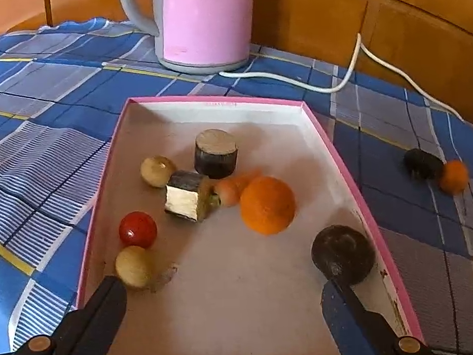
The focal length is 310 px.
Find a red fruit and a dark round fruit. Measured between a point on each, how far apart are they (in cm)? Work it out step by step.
Red fruit: pixel (137, 228), depth ≈ 19.2 cm
Dark round fruit: pixel (343, 255), depth ≈ 18.4 cm
Offset across the image ≈ 13.1 cm
Depth offset = 19.2 - 18.4 = 0.8 cm
Distance = √(offset across the image² + depth offset²) = √(13.1² + 0.8²) = 13.1 cm
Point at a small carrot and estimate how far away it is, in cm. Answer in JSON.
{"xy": [233, 188], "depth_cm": 22.5}
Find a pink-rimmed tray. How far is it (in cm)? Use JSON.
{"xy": [293, 150], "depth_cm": 29.7}
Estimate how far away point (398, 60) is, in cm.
46.9
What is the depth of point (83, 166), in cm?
26.5
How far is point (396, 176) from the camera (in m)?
0.302
